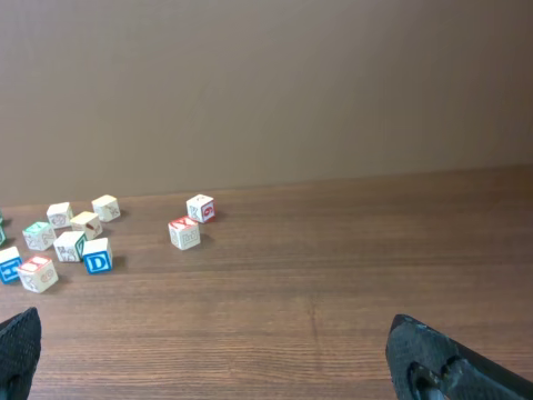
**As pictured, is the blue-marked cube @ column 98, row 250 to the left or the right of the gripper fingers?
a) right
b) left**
b)

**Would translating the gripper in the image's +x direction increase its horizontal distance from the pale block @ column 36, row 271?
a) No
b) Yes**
b)

